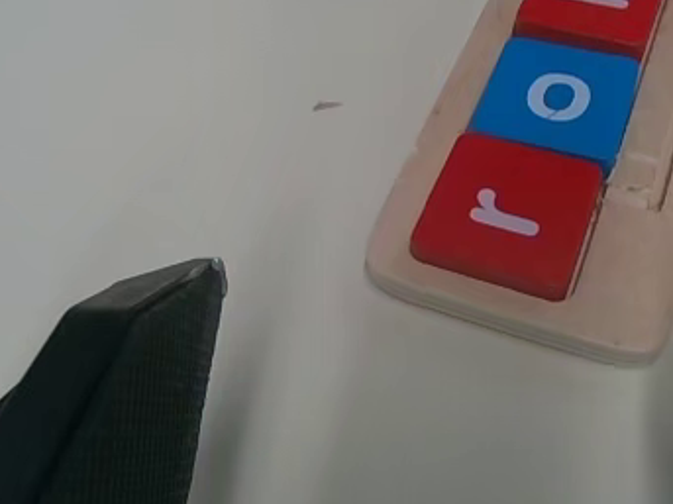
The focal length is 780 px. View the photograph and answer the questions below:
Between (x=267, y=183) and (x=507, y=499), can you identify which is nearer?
(x=507, y=499)

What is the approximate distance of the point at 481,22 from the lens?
0.192 m

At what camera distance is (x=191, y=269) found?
99 millimetres

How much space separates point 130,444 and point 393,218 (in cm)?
9.3

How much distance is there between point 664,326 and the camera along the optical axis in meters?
0.140

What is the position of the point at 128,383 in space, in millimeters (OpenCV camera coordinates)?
(-19, 12, 77)

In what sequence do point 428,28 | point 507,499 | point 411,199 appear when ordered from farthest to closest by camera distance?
1. point 428,28
2. point 411,199
3. point 507,499

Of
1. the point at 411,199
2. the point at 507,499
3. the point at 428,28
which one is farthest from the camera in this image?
the point at 428,28

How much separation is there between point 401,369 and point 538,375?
26 millimetres

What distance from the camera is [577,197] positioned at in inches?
5.88

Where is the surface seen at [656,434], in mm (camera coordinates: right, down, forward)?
(57, 33, 136)

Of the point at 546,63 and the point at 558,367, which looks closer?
the point at 558,367

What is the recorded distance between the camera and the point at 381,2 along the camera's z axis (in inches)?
8.36

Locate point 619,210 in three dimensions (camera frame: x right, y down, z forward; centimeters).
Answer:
(5.7, -0.8, 15.3)

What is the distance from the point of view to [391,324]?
156 millimetres

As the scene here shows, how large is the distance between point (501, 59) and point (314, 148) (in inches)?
1.90

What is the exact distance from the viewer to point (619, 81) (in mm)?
165

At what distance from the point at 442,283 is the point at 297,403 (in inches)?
1.40

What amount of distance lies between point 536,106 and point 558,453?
7.3 centimetres

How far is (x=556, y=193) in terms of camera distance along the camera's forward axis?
151 millimetres

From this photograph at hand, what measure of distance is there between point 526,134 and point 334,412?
6.9 cm

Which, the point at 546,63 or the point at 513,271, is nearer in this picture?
the point at 513,271

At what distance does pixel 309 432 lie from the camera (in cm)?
14.7
